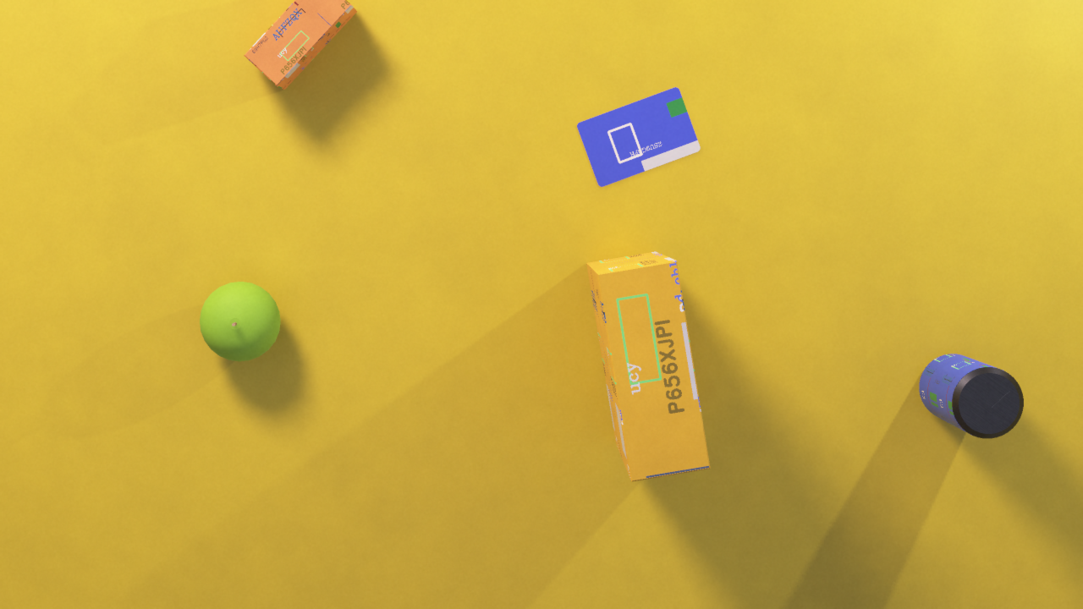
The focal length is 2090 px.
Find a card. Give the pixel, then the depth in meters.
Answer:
(638, 137), 1.654 meters

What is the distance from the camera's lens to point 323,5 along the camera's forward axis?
1590mm

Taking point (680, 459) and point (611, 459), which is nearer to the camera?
point (680, 459)

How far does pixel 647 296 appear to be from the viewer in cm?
144.1

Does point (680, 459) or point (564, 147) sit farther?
point (564, 147)

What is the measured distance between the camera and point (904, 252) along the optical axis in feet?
5.453

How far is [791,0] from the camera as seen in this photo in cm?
165.0

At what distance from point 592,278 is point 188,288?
1.090ft

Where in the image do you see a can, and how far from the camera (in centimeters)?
(971, 395), 153.4 centimeters

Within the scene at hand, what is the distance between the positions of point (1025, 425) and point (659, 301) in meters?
0.394

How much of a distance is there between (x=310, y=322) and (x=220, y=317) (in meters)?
0.085

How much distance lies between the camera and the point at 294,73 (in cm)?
162.1

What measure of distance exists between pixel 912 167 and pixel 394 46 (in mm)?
421

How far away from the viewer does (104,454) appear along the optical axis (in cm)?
166.3

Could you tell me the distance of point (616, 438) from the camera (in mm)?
1634

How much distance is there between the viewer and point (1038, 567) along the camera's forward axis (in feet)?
5.503

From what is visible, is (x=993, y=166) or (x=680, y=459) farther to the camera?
(x=993, y=166)

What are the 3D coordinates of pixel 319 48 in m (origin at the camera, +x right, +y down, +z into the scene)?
(-0.173, -0.199, 1.629)

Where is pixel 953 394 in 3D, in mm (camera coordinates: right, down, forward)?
(303, 66, 1538)
